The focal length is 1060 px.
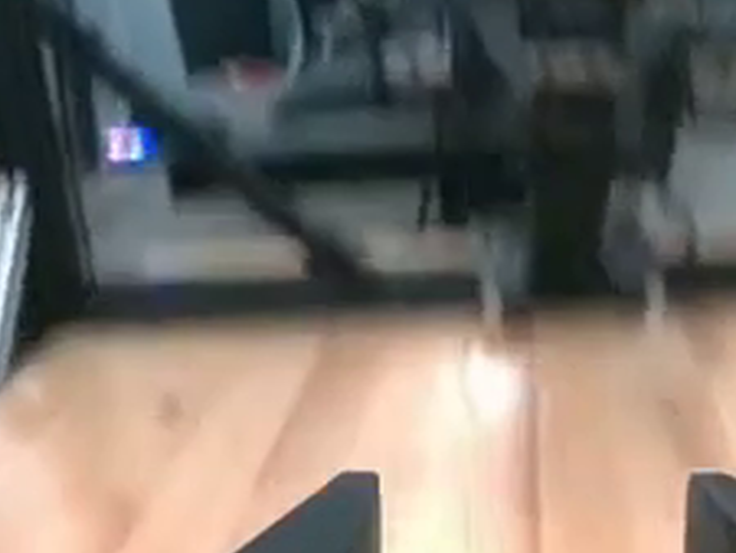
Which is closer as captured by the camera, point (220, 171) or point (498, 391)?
point (498, 391)

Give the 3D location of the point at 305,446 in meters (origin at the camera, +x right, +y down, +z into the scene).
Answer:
(-0.031, 0.090, 0.554)

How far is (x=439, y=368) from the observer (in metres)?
0.643

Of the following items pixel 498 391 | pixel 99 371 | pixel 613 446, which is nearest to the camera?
pixel 613 446

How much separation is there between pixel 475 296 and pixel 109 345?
0.253m

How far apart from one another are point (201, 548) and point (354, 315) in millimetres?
305

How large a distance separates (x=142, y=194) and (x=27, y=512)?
1.166 ft

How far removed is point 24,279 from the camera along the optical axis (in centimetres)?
75.6

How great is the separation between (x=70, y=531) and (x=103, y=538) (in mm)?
20

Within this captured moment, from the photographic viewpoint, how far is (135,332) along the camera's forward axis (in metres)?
0.764

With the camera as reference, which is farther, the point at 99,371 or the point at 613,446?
the point at 99,371

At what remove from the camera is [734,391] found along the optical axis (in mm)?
570

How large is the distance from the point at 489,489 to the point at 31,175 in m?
0.412

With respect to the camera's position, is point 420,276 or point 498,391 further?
point 420,276

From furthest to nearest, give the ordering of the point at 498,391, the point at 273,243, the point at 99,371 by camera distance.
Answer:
the point at 273,243
the point at 99,371
the point at 498,391

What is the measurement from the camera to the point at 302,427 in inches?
22.72

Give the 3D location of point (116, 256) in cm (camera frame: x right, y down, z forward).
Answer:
(-18.7, -1.3, 81.5)

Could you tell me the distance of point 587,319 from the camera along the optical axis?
2.301 ft

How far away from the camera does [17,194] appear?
737mm

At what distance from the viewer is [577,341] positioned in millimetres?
663

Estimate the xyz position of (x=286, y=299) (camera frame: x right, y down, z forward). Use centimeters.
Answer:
(-5.6, 1.7, 75.7)

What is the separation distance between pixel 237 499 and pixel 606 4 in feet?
0.941

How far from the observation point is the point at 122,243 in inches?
32.35
